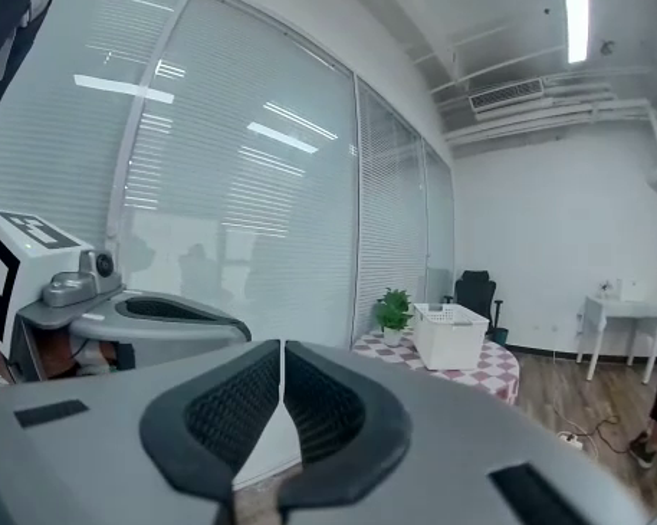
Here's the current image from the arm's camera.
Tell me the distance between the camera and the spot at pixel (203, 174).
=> approx. 610 mm
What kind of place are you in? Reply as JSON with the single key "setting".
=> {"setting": "office-like indoor room"}
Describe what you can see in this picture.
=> Beyond the grey and black gripper in the foreground, there is a room with glass walls and blinds, a round table with a checkered cloth holding a white basket, a green potted plant near it, a black office chair, and a white desk by the wall.
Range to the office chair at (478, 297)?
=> approx. 2624 mm
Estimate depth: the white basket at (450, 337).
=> approx. 844 mm
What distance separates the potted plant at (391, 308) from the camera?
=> approx. 1175 mm
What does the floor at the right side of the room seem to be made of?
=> The floor seems to be made of wood or wood-look planks.
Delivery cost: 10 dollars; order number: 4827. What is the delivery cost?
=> The delivery cost is 10 dollars.
